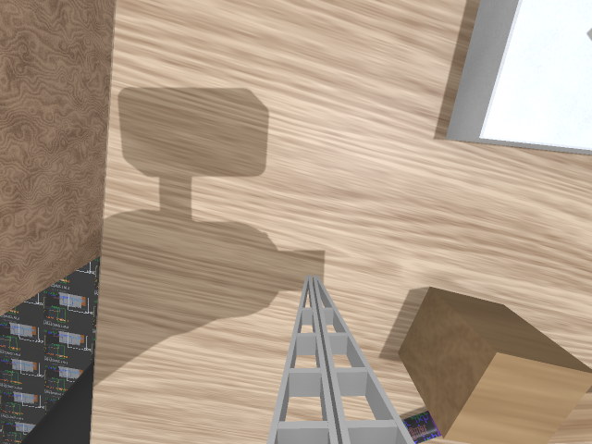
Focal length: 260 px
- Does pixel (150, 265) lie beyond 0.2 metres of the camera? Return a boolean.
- False
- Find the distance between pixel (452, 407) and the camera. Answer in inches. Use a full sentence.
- The camera sees pixel (452, 407) at a depth of 4.6 inches.
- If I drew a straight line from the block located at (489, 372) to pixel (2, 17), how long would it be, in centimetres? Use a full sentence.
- As the crow flies, the block located at (489, 372) to pixel (2, 17) is 56.9 centimetres.
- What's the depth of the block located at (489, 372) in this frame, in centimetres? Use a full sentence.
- The camera is separated from the block located at (489, 372) by 10.7 centimetres.
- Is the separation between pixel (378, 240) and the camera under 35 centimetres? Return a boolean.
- True
